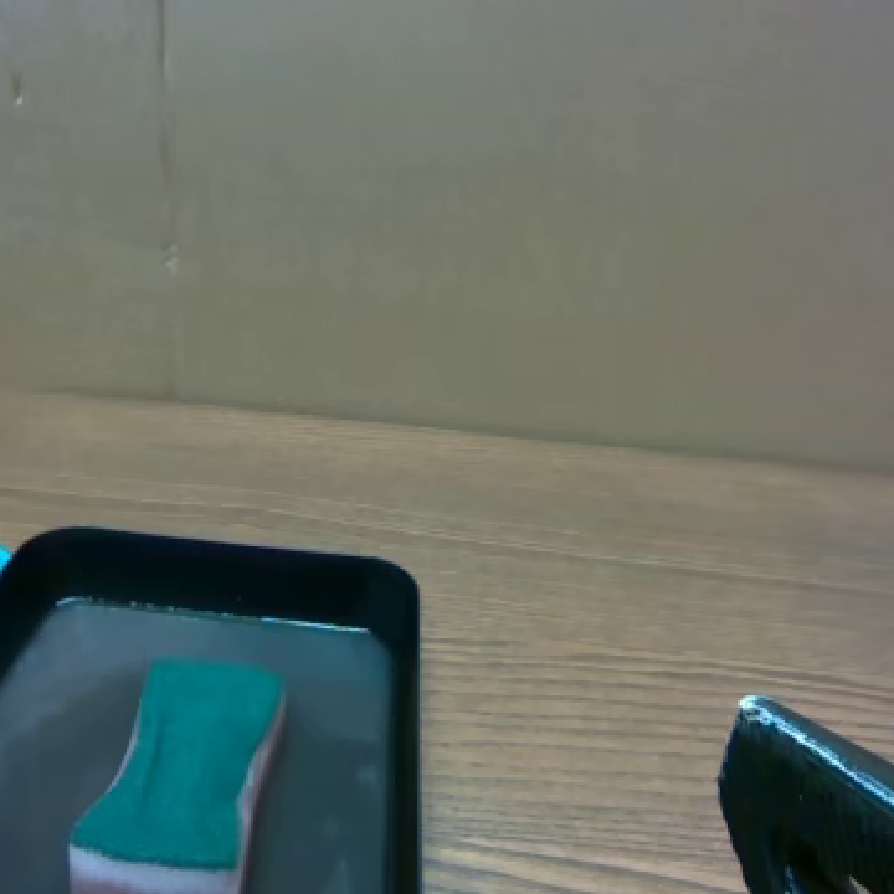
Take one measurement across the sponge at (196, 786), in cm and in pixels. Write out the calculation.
Actual size ≈ 4.8 cm
Edges: (119, 768), (254, 801)
Apparent size = √((254 - 119)² + (801 - 768)²) = 139 px
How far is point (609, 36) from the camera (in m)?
0.491
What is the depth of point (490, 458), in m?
0.587
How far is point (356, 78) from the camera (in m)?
0.518
